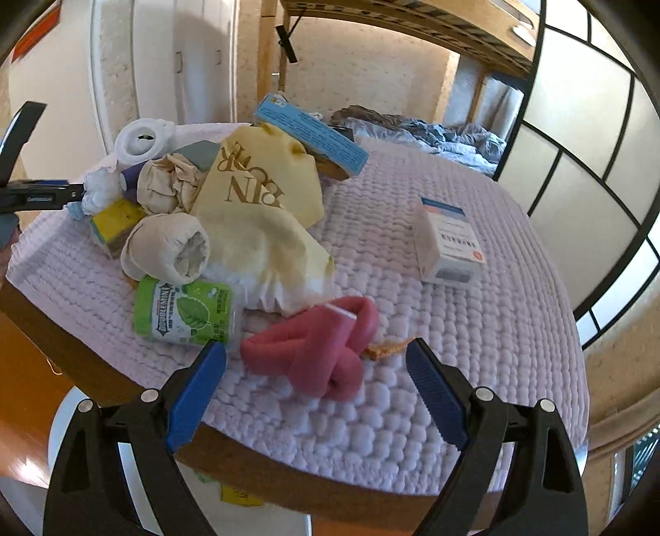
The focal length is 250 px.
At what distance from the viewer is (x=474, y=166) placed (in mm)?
1345

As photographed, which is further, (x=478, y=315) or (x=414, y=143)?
(x=414, y=143)

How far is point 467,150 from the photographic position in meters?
1.527

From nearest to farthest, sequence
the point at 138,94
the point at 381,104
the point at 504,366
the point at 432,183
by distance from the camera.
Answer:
the point at 504,366, the point at 432,183, the point at 138,94, the point at 381,104

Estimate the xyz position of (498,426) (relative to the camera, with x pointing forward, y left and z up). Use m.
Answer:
(0.050, -0.052, -0.043)

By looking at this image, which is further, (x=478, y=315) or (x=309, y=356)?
(x=478, y=315)

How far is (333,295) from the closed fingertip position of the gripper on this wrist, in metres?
0.031

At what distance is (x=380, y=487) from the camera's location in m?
0.086

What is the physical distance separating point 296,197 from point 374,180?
0.488 feet

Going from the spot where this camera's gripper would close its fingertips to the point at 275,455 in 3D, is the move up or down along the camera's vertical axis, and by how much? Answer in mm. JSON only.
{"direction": "down", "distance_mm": 45}

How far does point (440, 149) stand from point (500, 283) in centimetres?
167.9

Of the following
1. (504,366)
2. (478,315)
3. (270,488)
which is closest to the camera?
(270,488)

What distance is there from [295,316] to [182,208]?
98 millimetres

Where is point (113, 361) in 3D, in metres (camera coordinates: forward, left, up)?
(0.110, 0.123, -0.051)

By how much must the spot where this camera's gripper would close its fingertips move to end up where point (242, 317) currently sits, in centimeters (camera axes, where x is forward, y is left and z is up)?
(0.8, 4.3, 1.4)

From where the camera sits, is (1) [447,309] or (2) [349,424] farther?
(1) [447,309]

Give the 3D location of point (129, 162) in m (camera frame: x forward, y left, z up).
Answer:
(0.152, 0.157, 0.096)

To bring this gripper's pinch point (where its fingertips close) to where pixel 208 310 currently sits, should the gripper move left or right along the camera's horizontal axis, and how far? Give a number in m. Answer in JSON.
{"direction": "left", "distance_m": 0.056}

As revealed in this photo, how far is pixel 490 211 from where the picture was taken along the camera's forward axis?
255 mm

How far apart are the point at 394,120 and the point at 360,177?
2115 mm

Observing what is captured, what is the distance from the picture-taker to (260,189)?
0.129 meters

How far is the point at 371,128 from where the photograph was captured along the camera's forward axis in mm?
1462

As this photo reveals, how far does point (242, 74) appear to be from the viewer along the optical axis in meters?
1.819

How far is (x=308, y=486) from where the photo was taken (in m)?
0.088

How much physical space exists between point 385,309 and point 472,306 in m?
0.070

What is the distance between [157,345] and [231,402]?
55 millimetres

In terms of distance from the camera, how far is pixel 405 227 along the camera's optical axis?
0.208 m
